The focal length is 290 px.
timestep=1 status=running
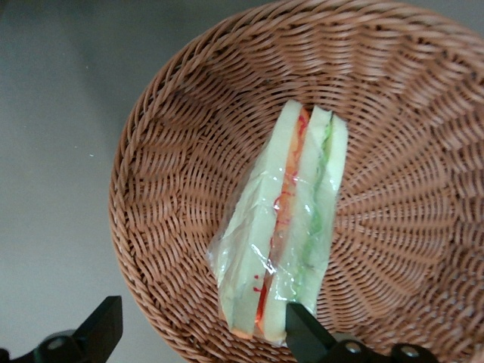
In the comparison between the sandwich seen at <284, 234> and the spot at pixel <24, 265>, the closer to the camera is the sandwich seen at <284, 234>.
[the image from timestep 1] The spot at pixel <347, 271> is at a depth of 0.245 meters.
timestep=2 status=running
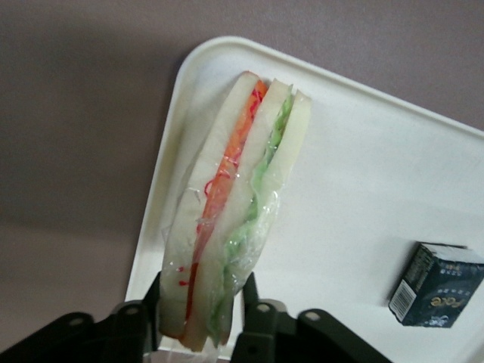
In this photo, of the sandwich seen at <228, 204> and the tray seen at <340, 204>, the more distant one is the tray.
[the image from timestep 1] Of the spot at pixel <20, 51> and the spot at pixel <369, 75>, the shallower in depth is the spot at pixel <369, 75>.
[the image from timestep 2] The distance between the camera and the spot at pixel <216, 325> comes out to 0.134 meters.
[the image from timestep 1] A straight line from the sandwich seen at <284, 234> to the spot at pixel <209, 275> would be 0.129 meters long.
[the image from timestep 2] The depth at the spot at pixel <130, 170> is 0.209 meters.
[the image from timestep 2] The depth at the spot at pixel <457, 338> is 0.310 meters.
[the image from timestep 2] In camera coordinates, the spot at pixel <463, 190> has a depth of 0.237 meters.
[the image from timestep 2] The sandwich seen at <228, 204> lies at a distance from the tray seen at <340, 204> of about 0.132 meters.
